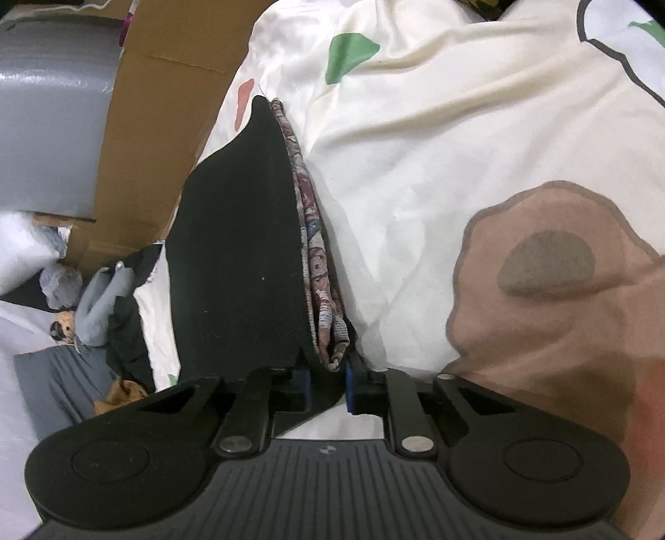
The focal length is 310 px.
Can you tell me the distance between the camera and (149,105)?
429 mm

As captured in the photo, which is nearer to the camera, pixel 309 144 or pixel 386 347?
pixel 386 347

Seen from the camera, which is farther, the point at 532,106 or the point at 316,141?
the point at 316,141

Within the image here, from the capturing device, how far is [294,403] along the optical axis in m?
0.088

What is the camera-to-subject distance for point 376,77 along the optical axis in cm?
15.8

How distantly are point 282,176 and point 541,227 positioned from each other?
0.148 m

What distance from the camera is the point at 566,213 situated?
0.271 ft

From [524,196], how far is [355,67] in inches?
5.80

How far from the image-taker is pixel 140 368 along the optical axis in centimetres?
63.5

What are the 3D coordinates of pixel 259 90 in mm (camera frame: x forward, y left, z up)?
(300, 81, 222)

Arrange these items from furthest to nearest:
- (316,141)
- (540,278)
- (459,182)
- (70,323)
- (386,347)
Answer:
(70,323) > (316,141) > (386,347) > (459,182) > (540,278)

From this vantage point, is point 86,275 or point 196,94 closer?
point 196,94

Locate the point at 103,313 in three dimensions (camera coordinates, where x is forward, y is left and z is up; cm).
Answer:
(65.1, 60.4, -9.0)

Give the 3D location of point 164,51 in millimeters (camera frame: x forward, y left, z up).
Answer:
(338, 269, 375)

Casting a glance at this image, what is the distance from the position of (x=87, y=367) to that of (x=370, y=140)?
0.954m

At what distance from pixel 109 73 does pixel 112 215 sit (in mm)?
397

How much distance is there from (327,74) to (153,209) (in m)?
0.699

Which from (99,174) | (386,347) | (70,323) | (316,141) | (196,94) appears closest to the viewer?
(386,347)

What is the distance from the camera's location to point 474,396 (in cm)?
7.2

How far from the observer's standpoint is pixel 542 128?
0.289 ft

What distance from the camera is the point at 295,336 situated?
152 millimetres

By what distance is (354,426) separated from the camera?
14.0 centimetres

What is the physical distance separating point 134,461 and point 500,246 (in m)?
0.130
